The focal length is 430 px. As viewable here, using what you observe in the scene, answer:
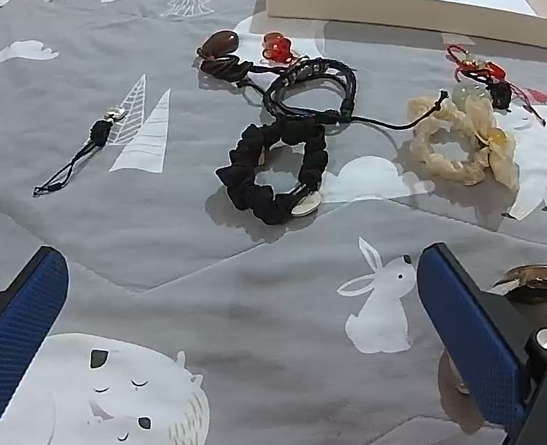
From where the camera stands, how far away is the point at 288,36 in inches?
13.52

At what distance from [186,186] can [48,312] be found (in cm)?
16.2

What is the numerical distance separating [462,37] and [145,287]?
13.77 inches

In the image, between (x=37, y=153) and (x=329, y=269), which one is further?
(x=37, y=153)

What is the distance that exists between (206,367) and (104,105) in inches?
8.06

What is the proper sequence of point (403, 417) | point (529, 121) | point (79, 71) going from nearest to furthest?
point (403, 417) → point (529, 121) → point (79, 71)

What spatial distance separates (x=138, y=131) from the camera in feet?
0.905

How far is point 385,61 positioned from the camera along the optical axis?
0.327m

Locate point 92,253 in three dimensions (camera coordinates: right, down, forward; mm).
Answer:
(-99, 21, 223)

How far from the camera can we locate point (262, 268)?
0.731 feet

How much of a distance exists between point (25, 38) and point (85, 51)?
0.277ft

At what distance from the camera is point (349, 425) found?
0.579ft

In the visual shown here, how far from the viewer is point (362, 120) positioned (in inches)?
11.22

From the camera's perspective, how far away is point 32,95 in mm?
294

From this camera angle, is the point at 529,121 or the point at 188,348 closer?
the point at 188,348

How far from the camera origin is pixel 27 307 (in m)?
0.087

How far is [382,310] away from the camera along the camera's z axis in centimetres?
21.0

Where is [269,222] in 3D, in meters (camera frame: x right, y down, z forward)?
(-0.002, 0.000, 0.233)

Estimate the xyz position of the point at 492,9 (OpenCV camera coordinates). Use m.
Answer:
(0.212, -0.186, 0.326)

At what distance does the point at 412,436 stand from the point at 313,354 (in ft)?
0.206

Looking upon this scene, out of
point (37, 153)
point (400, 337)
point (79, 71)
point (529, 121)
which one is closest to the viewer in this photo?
point (400, 337)

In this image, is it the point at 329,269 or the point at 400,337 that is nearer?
the point at 400,337

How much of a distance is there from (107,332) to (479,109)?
256 mm
